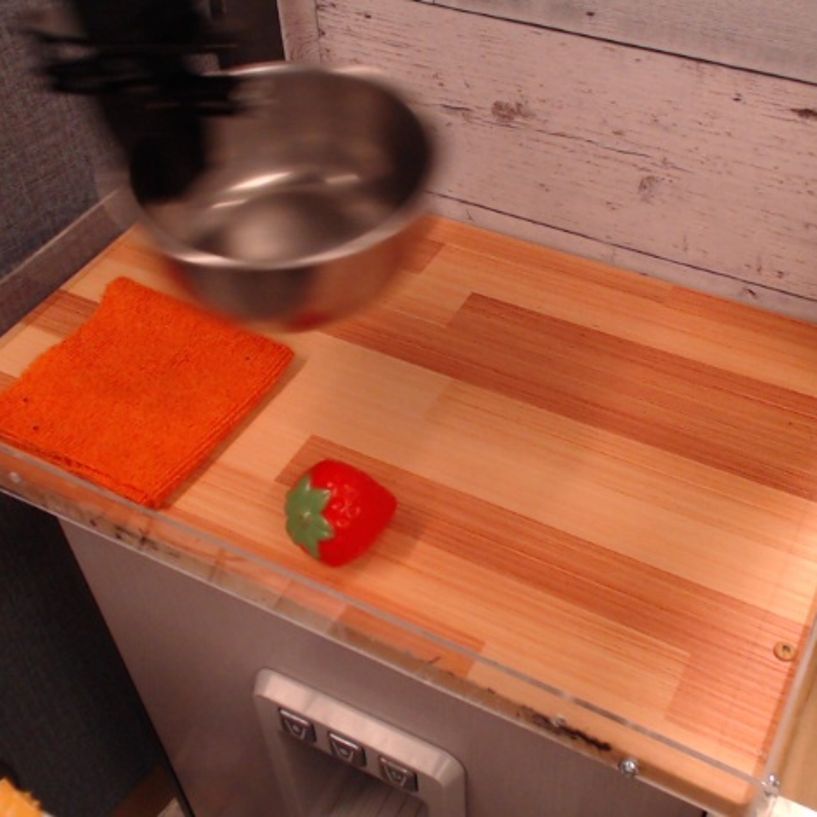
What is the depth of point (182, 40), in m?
0.355
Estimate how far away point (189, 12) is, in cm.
37.1
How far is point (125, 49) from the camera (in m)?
0.362
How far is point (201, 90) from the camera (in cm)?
36.8
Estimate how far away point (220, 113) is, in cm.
37.1
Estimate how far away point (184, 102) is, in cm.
37.7
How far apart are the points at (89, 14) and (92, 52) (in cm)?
1.4
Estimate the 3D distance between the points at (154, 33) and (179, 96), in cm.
2.2
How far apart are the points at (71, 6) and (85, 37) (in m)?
0.011
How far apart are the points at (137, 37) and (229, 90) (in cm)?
3.7
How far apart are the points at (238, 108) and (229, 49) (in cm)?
2.0
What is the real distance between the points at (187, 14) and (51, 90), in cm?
7.6
